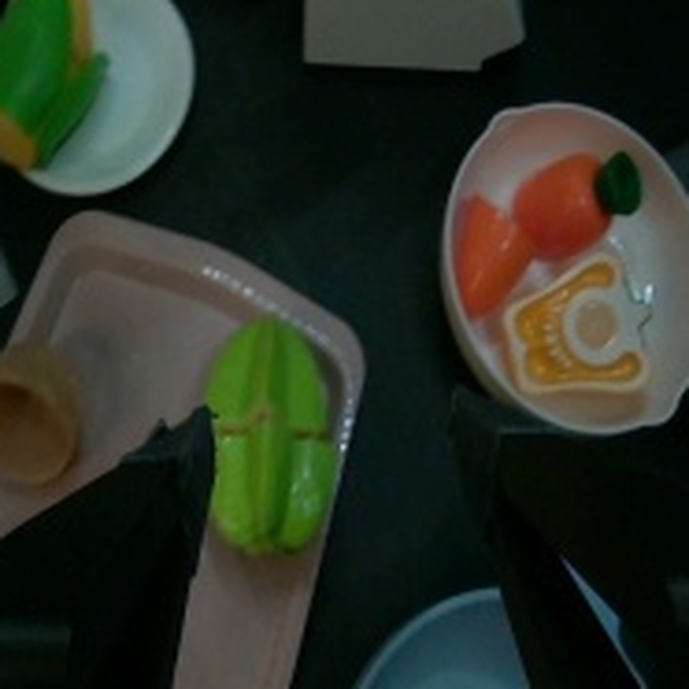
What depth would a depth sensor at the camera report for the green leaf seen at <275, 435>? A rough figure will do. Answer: 23 cm
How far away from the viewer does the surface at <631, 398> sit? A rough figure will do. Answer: 24 cm
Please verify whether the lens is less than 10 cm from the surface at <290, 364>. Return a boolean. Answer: False
